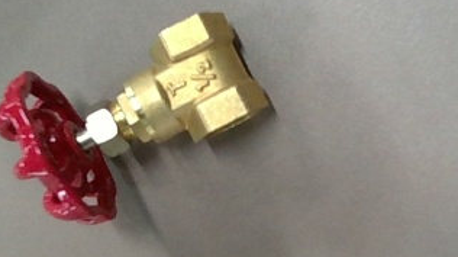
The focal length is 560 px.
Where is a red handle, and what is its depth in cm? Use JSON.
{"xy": [35, 116], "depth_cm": 17.0}
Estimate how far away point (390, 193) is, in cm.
18.7
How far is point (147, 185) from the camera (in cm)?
20.3
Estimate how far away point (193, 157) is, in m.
0.198
